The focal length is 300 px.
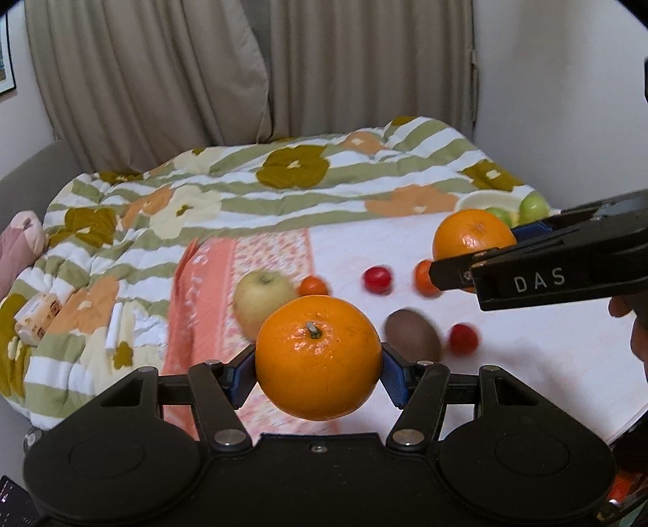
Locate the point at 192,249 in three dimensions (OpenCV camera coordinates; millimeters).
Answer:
(-192, -49, 432)

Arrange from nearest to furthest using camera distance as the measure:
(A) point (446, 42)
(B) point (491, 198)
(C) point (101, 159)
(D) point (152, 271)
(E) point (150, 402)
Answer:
(E) point (150, 402)
(B) point (491, 198)
(D) point (152, 271)
(A) point (446, 42)
(C) point (101, 159)

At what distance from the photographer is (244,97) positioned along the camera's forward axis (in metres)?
1.041

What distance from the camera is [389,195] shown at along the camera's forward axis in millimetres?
848

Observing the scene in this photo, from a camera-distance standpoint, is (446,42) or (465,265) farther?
(446,42)

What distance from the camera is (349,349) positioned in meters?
0.120

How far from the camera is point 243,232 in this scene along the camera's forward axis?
80.7 cm

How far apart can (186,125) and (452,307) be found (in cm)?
135.4

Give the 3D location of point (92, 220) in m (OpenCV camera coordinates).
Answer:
(-0.830, -0.222, 0.863)

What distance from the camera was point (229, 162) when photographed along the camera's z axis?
3.695 feet

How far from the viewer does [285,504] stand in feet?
0.140

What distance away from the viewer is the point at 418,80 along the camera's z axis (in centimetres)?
119.3

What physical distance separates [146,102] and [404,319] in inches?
57.33

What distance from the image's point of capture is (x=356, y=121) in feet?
4.335

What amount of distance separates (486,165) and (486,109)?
528mm

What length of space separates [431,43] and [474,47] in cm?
23.1

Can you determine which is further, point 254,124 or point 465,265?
point 254,124
